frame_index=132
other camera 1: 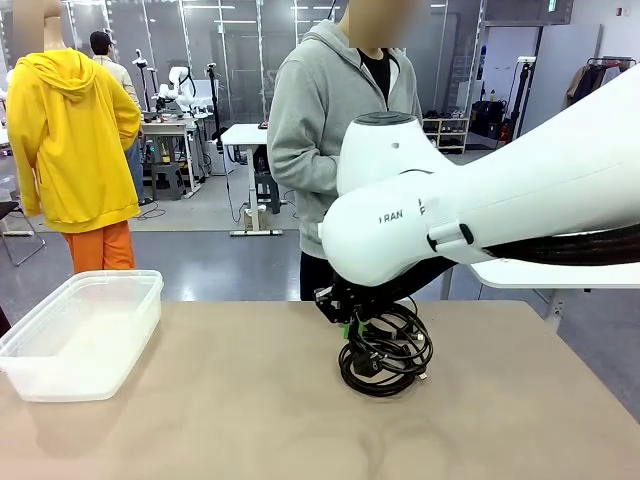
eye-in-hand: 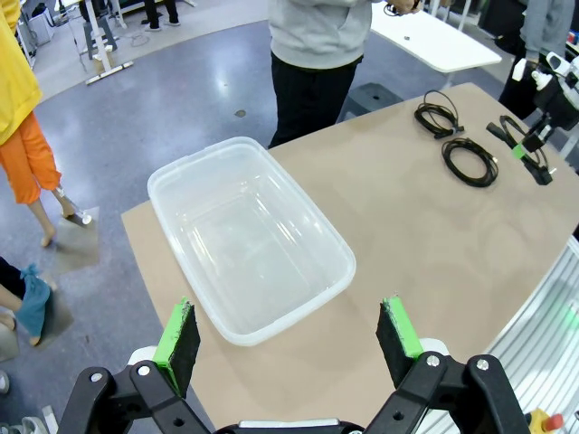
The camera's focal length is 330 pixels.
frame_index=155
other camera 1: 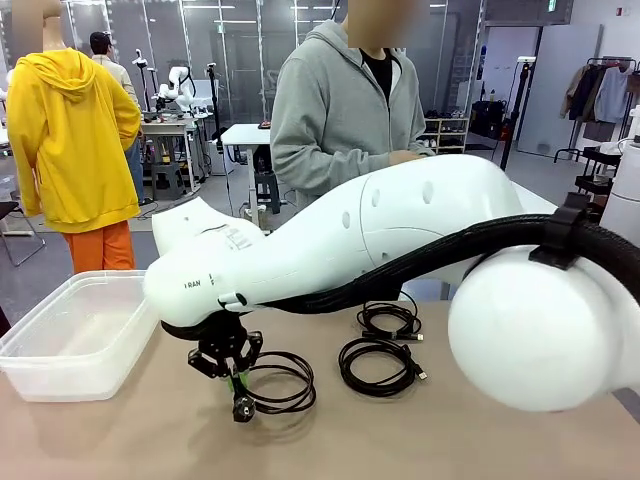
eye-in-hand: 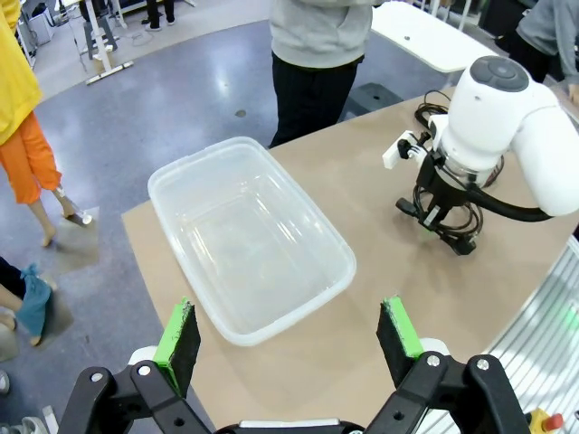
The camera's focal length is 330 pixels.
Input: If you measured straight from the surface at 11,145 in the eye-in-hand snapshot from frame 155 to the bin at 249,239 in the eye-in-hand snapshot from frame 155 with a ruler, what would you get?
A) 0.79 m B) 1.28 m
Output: B
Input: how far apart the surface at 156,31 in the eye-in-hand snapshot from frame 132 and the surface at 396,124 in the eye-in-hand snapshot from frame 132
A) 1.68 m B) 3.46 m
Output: B
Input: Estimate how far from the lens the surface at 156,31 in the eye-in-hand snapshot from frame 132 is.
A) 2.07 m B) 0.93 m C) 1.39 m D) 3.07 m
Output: D
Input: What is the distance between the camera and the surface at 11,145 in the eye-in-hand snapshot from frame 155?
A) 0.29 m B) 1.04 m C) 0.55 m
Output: B
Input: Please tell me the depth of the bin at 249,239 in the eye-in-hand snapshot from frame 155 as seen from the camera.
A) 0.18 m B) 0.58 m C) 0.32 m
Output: B
